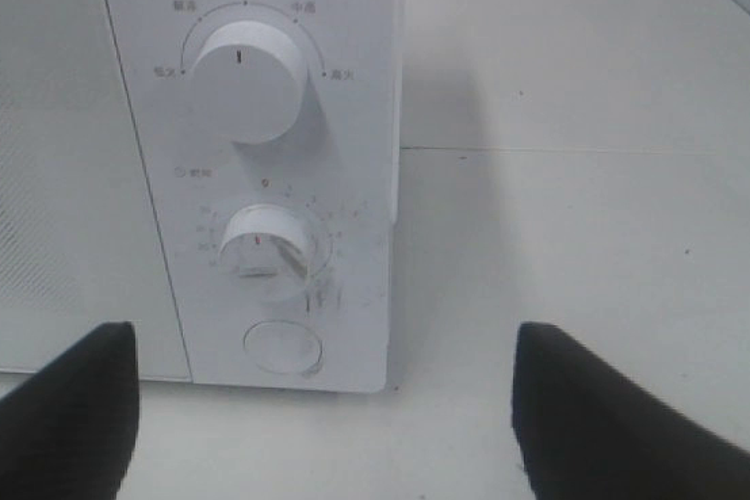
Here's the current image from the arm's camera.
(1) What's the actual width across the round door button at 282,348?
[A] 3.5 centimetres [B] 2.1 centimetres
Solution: [A] 3.5 centimetres
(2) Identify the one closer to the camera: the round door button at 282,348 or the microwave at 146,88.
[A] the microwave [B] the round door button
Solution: [A] the microwave
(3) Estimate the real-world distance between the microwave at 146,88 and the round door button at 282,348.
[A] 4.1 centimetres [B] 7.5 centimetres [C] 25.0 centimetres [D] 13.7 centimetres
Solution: [D] 13.7 centimetres
